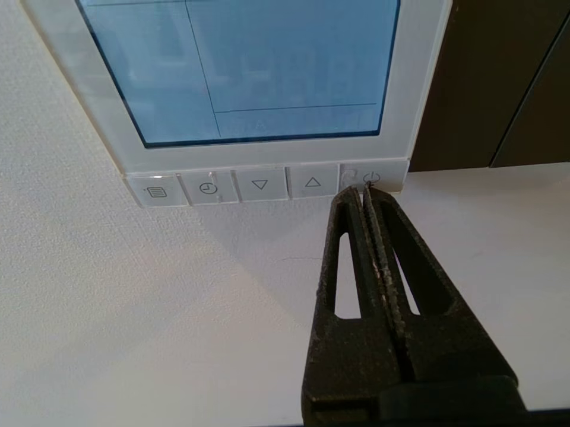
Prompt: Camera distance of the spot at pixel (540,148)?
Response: 4.3 in

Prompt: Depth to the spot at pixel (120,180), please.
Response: 5.3 in

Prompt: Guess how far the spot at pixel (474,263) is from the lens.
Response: 7.3 in

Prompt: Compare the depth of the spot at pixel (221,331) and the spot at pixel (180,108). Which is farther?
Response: the spot at pixel (221,331)

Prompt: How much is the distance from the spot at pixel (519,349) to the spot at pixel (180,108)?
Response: 12.3 in

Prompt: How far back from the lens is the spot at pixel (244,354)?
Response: 10.6 in

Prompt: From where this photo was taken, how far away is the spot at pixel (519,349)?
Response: 11.2 in

